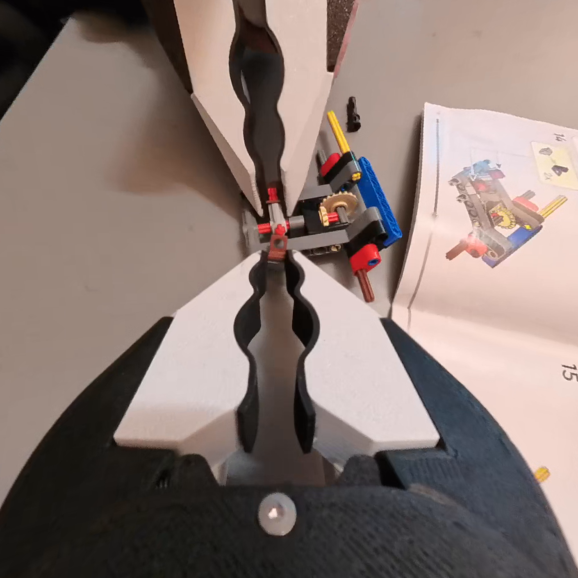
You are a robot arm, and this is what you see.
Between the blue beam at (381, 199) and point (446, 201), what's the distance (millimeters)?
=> 30 mm
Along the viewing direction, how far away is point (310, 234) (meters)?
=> 0.166 m
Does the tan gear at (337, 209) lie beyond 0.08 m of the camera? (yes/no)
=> Yes
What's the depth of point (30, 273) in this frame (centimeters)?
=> 18.2 cm
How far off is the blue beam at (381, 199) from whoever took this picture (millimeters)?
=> 164 mm
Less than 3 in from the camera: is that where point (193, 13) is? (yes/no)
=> No
